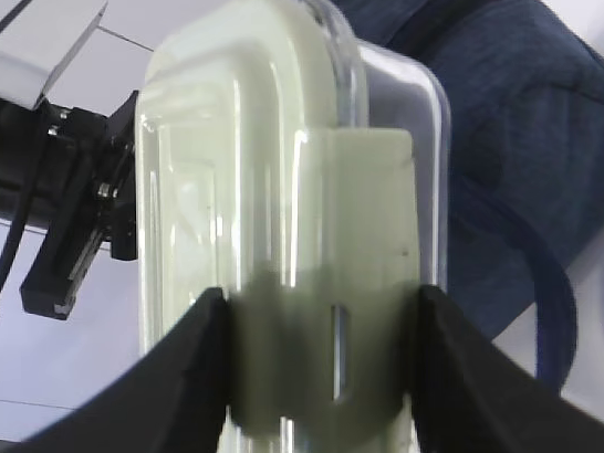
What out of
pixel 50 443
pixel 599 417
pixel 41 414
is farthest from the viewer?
pixel 41 414

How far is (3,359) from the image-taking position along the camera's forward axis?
46.55 inches

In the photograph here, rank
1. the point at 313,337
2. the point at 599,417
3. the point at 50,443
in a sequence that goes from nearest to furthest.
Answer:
the point at 50,443 → the point at 313,337 → the point at 599,417

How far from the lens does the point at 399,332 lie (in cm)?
10.1

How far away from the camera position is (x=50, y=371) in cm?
122.3

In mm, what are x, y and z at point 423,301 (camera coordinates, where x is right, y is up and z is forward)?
(24, -15, 107)

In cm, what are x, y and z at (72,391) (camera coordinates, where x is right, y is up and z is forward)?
(-51.3, -37.0, 126.2)

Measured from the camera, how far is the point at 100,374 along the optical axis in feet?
4.122

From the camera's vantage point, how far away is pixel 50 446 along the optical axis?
0.067 meters

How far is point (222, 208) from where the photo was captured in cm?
11.1

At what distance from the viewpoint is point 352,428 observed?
0.098m

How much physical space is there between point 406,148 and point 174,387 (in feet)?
0.184

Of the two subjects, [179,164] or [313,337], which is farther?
[179,164]

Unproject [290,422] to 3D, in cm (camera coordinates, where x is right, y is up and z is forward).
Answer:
(-0.2, -3.5, 10.0)

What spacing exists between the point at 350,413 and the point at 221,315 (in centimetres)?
3.0

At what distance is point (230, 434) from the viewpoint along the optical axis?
0.109 meters

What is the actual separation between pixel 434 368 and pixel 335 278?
0.023 m

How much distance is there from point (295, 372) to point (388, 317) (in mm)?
19

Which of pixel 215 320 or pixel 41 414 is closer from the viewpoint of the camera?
pixel 215 320

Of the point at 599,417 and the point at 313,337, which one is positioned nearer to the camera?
the point at 313,337

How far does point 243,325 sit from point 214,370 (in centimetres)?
1.0

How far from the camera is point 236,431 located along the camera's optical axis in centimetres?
10.8

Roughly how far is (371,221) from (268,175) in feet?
0.069
